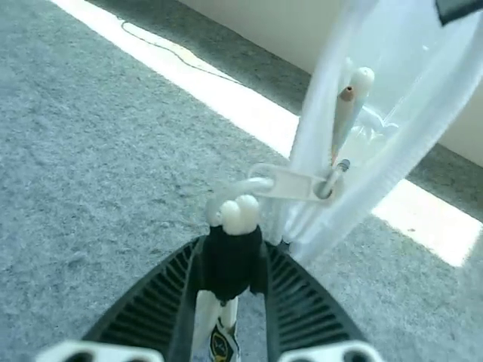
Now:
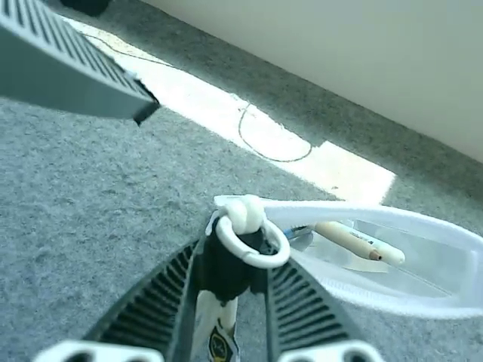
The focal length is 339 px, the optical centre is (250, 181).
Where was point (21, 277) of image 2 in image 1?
[49, 282]
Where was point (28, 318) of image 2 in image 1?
[46, 333]
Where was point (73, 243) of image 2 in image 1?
[112, 252]
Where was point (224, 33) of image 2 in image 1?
[296, 57]
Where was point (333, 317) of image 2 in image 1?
on the gripper
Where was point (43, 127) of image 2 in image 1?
[103, 126]
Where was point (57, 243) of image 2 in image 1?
[95, 250]
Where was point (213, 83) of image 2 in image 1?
[280, 104]
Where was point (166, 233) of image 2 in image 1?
hidden
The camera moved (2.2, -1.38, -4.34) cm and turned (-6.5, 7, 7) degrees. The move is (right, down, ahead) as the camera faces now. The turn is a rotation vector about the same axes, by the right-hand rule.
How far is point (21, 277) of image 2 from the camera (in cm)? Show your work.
Same point in image 1: (49, 282)
Lens distortion: small
Corrected for the turn = (49, 282) rotated by (6.5, -7, -7) degrees = (9, 275)
Disparity in x = 9 − 21 = -12 px
Pixels from centre = 9 − 250 = -241 px
Depth = (focal length × move right − pixels from centre × move ahead) / disparity = (339 × 2.2 − (-241) × (-4.34)) / (-12) = (745.8 − 1045.94) / (-12) = -300.14 / (-12) = 25.0 cm
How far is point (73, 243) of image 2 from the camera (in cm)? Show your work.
Same point in image 1: (112, 252)
Lens distortion: small
Corrected for the turn = (112, 252) rotated by (6.5, -7, -7) degrees = (72, 235)
Disparity in y = 235 − 243 = -8 px, too small to triangulate
Depth ≈ 28.4 cm
